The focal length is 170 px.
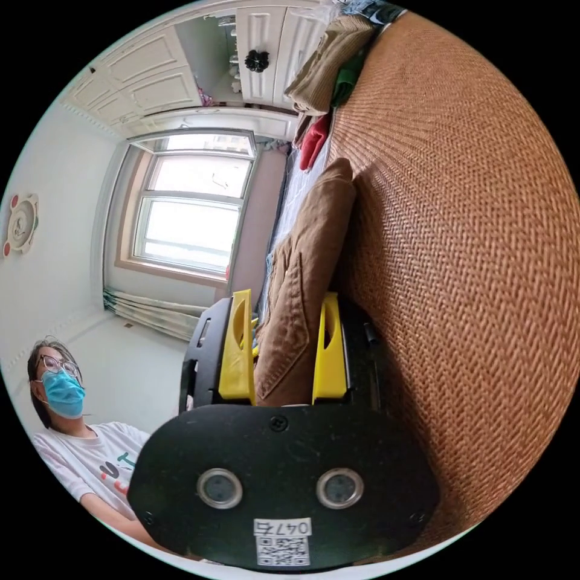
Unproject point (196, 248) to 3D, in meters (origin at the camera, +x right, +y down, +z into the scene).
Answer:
(-1.488, -0.707, 2.324)

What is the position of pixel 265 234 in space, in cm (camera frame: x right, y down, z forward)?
(-36.0, -80.3, 216.6)

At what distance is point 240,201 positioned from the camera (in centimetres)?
212.3

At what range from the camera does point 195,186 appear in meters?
2.013

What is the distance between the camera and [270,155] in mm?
1872

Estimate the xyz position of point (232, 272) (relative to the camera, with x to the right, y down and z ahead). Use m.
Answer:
(-0.834, -0.301, 2.255)

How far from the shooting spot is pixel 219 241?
2346 millimetres

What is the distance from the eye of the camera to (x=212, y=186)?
2066 millimetres

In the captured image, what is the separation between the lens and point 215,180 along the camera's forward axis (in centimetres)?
204.6

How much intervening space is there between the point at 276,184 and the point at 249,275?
1.296m

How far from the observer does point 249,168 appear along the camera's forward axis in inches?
81.17

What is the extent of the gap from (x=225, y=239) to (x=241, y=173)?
103.9 centimetres

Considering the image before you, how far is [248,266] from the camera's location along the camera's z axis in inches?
88.83

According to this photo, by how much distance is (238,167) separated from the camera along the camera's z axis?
2.040 meters
